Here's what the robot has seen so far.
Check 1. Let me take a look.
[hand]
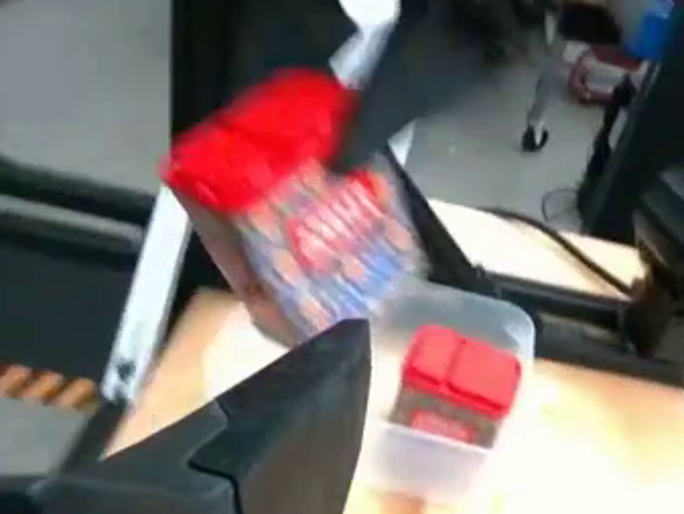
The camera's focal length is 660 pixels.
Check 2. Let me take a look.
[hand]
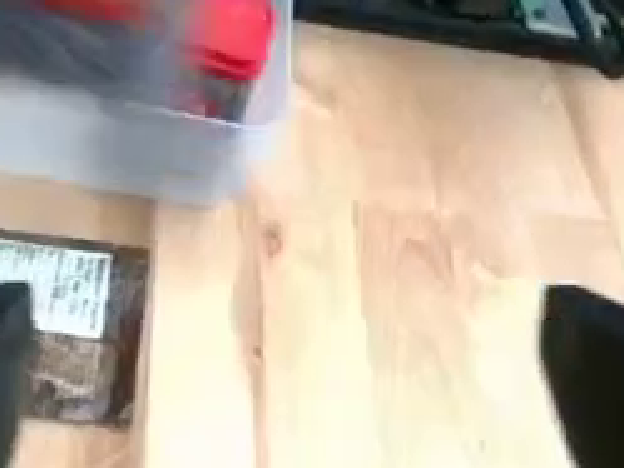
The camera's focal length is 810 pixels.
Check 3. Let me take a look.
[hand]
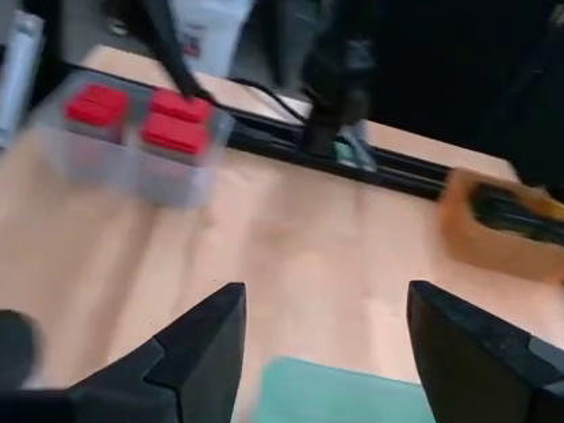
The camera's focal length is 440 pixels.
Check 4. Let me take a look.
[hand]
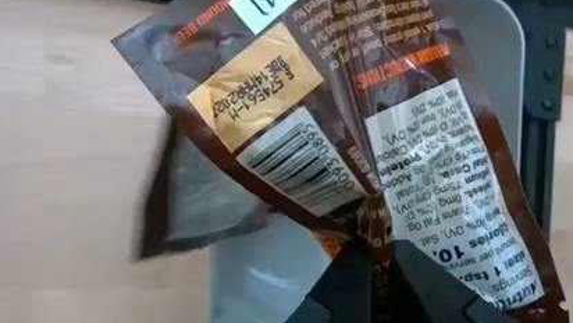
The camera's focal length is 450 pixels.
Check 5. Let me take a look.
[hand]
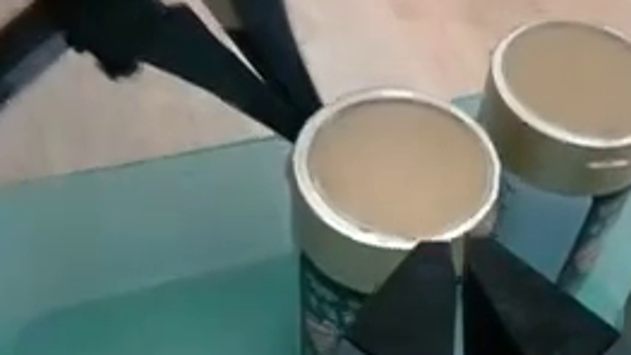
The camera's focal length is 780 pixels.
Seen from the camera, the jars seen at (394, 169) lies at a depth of 22 cm.
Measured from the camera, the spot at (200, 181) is 28 cm away.
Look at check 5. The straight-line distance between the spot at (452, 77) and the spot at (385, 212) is 20 cm.
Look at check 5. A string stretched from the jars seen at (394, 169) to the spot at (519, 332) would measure 14 cm.
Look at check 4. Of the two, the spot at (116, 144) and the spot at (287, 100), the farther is the spot at (116, 144).
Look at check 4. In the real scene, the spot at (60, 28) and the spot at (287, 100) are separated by 21 cm, point to point.
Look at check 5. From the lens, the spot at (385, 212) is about 21 cm away.
